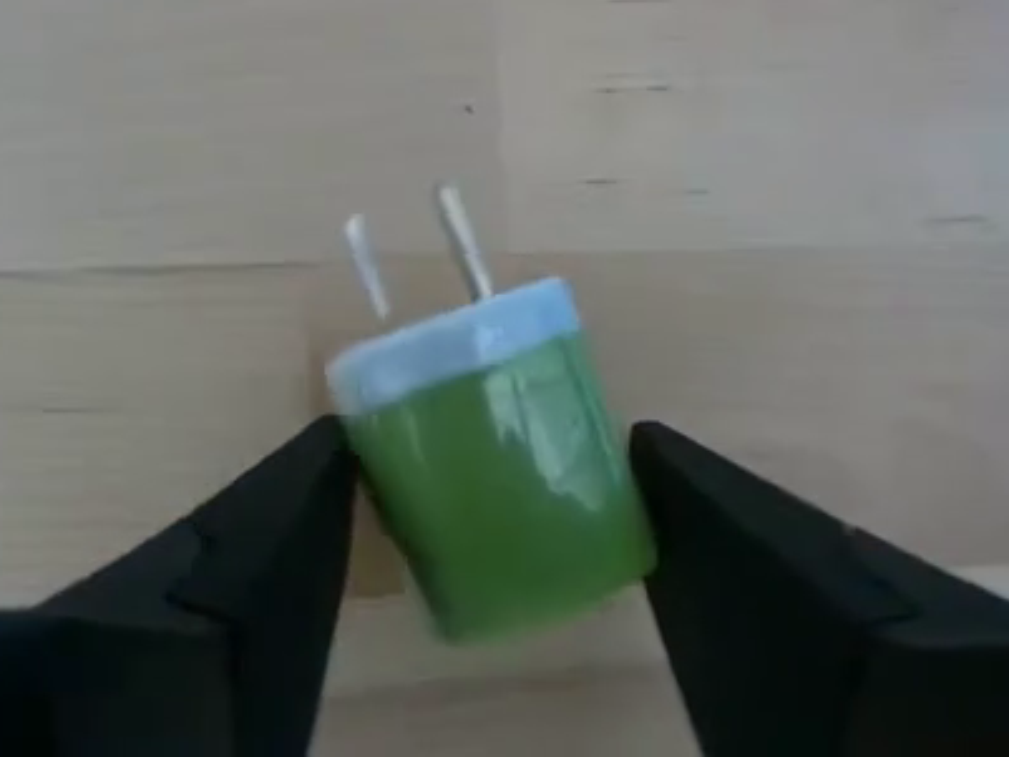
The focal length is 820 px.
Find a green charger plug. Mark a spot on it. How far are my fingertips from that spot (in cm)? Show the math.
Where the fingertips would meet: at (488, 455), depth ~ 11.0 cm
Green charger plug: at (486, 438), depth ~ 9.5 cm
Ahead = object depth - fingertip depth = 9.5 - 11.0 = -1.5 cm
Right of the fingertips ~ -0.1 cm
Down from the fingertips ~ -0.4 cm
Total distance = sqrt(ahead**2 + right**2 + down**2) = sqrt((-1.5)**2 + (-0.1)**2 + (-0.4)**2) = 1.6 cm
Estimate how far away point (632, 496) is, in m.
0.098
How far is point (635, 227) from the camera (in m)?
0.120
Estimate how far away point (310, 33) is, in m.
0.122
